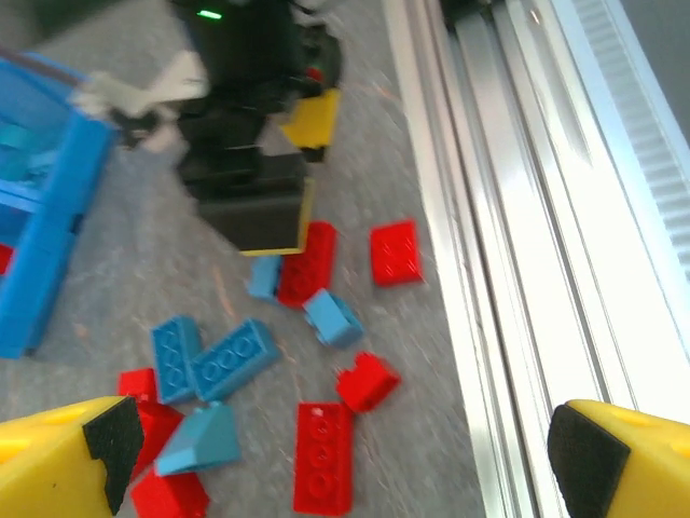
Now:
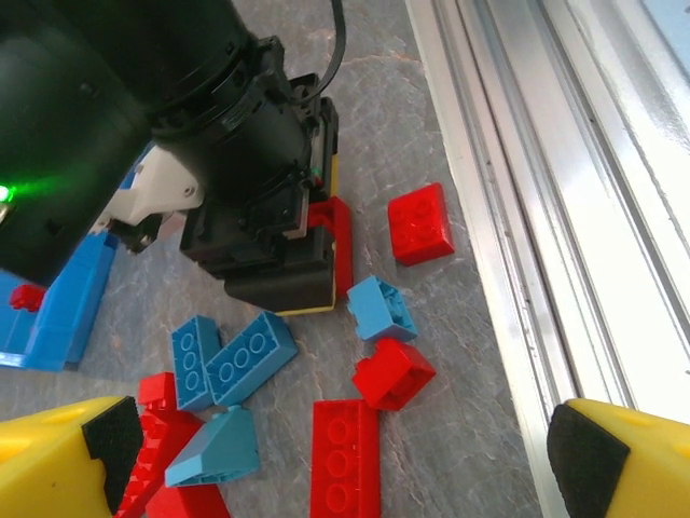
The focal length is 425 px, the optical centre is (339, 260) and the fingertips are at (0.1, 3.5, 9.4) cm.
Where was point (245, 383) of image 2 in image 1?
[228, 382]
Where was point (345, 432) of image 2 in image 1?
[326, 430]
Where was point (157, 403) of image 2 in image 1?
[139, 396]
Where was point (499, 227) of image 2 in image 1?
[459, 257]
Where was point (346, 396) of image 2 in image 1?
[324, 398]
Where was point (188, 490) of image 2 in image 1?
[172, 478]
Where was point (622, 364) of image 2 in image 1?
[547, 381]
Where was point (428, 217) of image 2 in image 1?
[405, 250]
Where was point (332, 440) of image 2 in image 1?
[314, 436]
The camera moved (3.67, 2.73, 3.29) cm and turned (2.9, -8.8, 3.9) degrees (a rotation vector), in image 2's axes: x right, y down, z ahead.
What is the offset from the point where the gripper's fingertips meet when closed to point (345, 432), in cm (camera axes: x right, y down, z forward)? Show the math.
Match in image 1: (326, 430)
Lens distortion: small
With the camera's turn undone = (326, 430) rotated by (-2.9, 8.8, -3.9) degrees = (405, 455)
Disparity in x = 405 - 345 = 60 px
Pixels from centre = 405 - 339 = 66 px
Depth = (focal length · move right - pixels from centre · move ahead) / disparity = (425 · 3.67 - 66 · 3.29) / 60 = (1559.75 - 217.14) / 60 = 1342.61 / 60 = 22.4 cm
Right of the camera = (x - centre x) · depth / focal length = (345 - 339) · 22.4 / 425 = 0.3 cm
Down from the camera = (y - centre y) · depth / focal length = (432 - 260) · 22.4 / 425 = 9.1 cm
From the fingertips = (right, down, depth) - fingertips = (0.3, 9.1, 22.4) - (0.1, 3.5, 9.4) = (0.2, 5.6, 13.0) cm
Between the fingers? no
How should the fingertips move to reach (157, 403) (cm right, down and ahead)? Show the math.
Match in image 1: (139, 396)
Lens distortion: small
With the camera's turn undone = (139, 396) rotated by (-2.9, 8.8, -3.9) degrees = (221, 422)
Disparity in x = 221 - 157 = 64 px
Pixels from centre = 221 - 339 = -118 px
Depth = (focal length · move right - pixels from centre · move ahead) / disparity = (425 · 3.67 - (-118) · 3.29) / 64 = (1559.75 - (-388.22)) / 64 = 1947.97 / 64 = 30.4 cm
Right of the camera = (x - centre x) · depth / focal length = (157 - 339) · 30.4 / 425 = -13.0 cm
Down from the camera = (y - centre y) · depth / focal length = (403 - 260) · 30.4 / 425 = 10.2 cm
From the fingertips = (right, down, depth) - fingertips = (-13.0, 10.2, 30.4) - (0.1, 3.5, 9.4) = (-13.1, 6.7, 21.0) cm
Between the fingers? no
